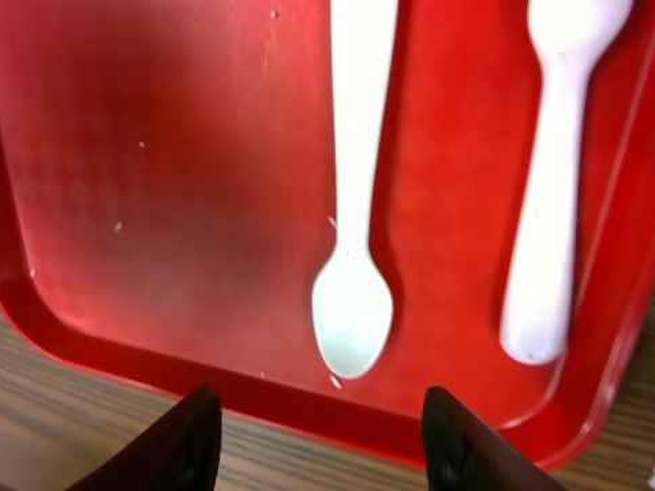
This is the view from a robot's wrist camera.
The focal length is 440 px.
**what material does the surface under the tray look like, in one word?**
wood

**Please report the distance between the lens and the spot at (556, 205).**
149 mm or so.

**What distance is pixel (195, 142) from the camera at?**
Roughly 188 mm from the viewpoint.

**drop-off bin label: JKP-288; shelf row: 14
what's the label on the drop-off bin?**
it's JKP-288

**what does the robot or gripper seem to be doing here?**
it seems to be picking up or placing spoons in a tray.

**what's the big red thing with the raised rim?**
it's a red tray.

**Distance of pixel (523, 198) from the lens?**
The depth is 156 mm.

